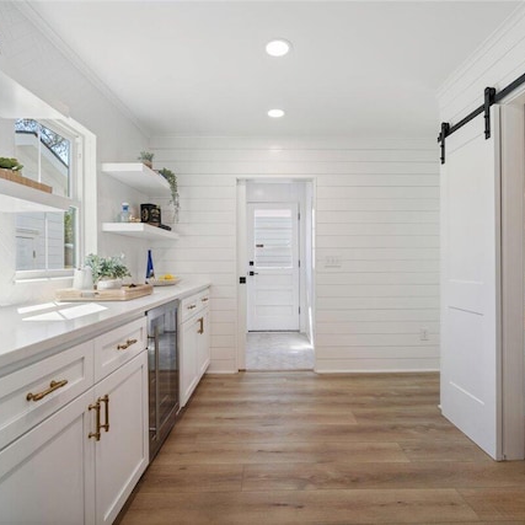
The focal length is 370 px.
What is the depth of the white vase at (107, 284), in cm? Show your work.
Endpoints: (96, 285), (122, 282)
Actual size ~ 16.6 cm
Size in the image = sqrt((122 - 96)**2 + (285 - 282)**2) = 26 px
Distance = focal length * actual size / size in the image = 370 * 16.6 / 26 = 236.2 cm
